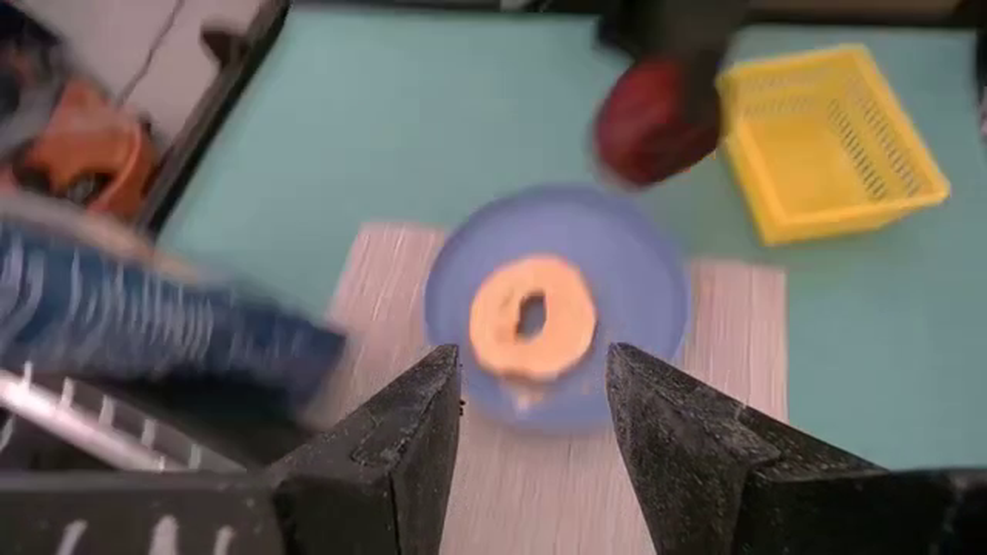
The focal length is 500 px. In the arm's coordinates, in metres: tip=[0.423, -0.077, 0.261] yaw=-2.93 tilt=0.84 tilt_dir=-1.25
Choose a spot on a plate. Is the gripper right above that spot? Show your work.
Plate: at (626, 270)
Where the gripper would land: (561, 489)
Error right in the image ≈ 0.060 m
Error up in the image ≈ 0.157 m
Image right, in the arm's axes = (cos(yaw), sin(yaw)) = (cos(-2.93), sin(-2.93)) = (-0.978, -0.210)
Image up, in the arm's axes = (-sin(yaw), cos(yaw)) = (0.210, -0.978)
Move = error right × image right + error up × image up = 0.060 × (-0.978, -0.210) + 0.157 × (0.210, -0.978) = (-0.026, -0.166) m
Goal = tip + move = (0.423, -0.077) + (-0.026, -0.166) = (0.397, -0.243) m
Length of the move = √((-0.026)² + (-0.166)²) = 0.168 m
Lined up (within 0.02 m)? 0.168 ≥ 0.02, so no
